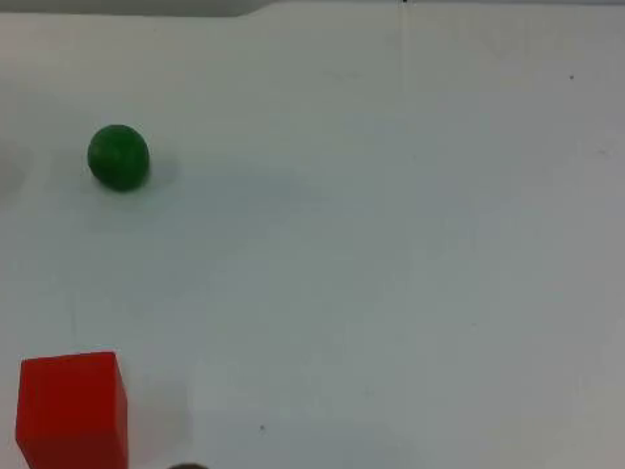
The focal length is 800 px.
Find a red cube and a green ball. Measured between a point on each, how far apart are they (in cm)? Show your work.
Red cube: at (71, 426), depth ~ 39.4 cm
Green ball: at (118, 153), depth ~ 55.3 cm
Gap in the image plane ~ 16.5 cm
Depth gap = 55.3 - 39.4 = 15.9 cm
Straight-line distance = sqrt(gap in the image plane**2 + depth gap**2) = sqrt(16.5**2 + 15.9**2) = 22.9 cm
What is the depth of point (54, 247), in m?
0.54
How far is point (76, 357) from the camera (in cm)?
42.2
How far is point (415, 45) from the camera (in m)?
0.69
